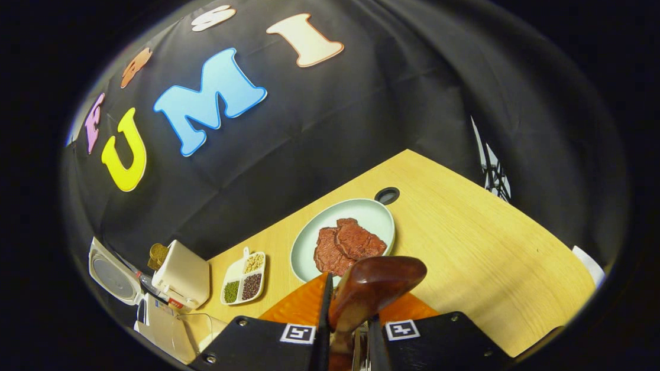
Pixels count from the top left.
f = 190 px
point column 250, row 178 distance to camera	0.550 metres.
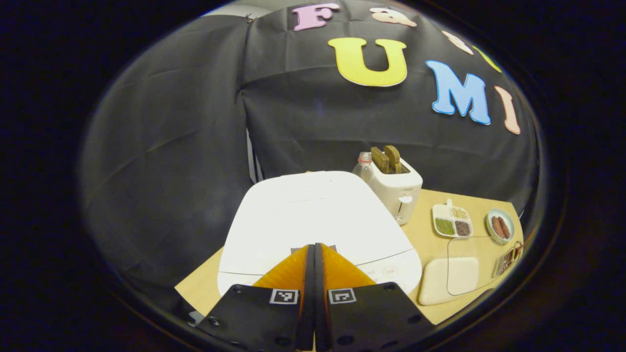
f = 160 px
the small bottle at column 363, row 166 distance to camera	0.397 metres.
